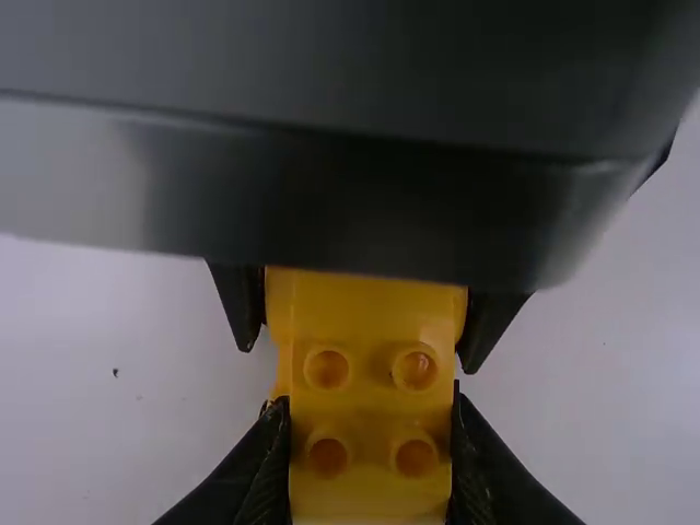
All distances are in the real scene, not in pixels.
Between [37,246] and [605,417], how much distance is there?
0.663ft

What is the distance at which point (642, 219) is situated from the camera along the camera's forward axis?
148 mm

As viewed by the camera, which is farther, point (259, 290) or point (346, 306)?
point (259, 290)

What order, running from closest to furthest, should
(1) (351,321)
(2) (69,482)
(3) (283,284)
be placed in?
(1) (351,321) → (3) (283,284) → (2) (69,482)

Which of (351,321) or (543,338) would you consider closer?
(351,321)

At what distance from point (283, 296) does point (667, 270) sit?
132 mm

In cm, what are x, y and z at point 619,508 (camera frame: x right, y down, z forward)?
(8.6, 8.0, 13.9)

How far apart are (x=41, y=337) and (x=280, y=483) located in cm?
11.5

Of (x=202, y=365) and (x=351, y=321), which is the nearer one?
(x=351, y=321)

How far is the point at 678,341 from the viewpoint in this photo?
0.145 metres

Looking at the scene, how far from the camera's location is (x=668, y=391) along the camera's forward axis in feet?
0.469

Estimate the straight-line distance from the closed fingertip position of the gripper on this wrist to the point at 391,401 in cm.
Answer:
1.7

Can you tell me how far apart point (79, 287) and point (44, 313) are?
1.4cm

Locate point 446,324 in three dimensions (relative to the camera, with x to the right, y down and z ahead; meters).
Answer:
(0.017, 0.011, 0.084)

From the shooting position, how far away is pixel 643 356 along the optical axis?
0.144 meters

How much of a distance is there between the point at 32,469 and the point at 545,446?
0.555 feet

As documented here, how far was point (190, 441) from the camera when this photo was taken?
14.0cm

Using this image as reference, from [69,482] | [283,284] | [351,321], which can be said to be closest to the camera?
[351,321]

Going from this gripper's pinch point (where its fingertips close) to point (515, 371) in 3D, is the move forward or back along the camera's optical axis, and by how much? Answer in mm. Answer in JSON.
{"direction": "forward", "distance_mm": 48}

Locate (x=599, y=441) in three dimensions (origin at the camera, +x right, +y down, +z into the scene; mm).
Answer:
(80, 58, 141)

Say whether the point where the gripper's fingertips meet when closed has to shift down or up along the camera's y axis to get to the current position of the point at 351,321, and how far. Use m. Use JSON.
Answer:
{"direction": "up", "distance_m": 0.024}

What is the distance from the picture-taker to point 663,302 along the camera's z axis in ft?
0.478

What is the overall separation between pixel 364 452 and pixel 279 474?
0.052ft

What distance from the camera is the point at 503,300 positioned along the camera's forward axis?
4.18 inches

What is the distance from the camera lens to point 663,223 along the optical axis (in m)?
0.148

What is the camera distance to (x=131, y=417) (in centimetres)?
14.1

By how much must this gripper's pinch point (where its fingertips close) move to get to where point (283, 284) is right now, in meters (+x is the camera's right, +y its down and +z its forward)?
(-0.020, -0.030, 0.018)
